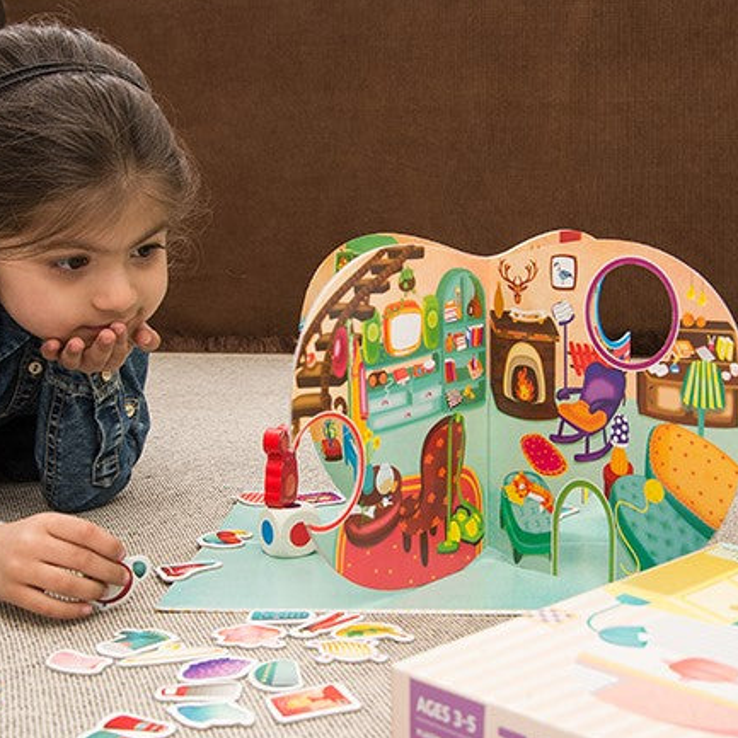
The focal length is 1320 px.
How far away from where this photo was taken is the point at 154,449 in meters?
1.51

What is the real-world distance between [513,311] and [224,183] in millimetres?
1137

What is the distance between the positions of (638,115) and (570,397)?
1008mm

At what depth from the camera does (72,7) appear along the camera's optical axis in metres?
2.14

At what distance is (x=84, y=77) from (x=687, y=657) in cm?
67

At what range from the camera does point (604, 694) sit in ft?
2.22

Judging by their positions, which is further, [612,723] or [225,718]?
[225,718]

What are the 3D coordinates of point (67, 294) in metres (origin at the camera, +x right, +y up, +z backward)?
(-0.24, 0.06, -1.07)

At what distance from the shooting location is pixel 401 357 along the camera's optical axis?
1.00 meters

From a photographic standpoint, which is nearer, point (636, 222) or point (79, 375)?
point (79, 375)

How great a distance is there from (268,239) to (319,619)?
1215 millimetres

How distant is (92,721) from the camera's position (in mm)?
796

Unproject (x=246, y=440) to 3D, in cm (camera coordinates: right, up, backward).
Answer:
(-14, -8, -153)

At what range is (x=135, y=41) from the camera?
211 centimetres

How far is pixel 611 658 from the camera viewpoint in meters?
0.73

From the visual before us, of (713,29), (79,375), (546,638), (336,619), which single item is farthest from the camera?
(713,29)

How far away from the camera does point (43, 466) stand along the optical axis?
1.25 meters

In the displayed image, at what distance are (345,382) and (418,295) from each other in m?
0.10

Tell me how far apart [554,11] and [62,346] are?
1.07 m

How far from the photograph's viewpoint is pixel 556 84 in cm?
194

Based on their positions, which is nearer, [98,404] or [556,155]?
[98,404]

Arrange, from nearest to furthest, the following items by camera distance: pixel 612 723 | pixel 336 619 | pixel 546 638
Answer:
pixel 612 723, pixel 546 638, pixel 336 619

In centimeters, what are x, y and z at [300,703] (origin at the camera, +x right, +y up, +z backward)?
(-4, -21, -81)
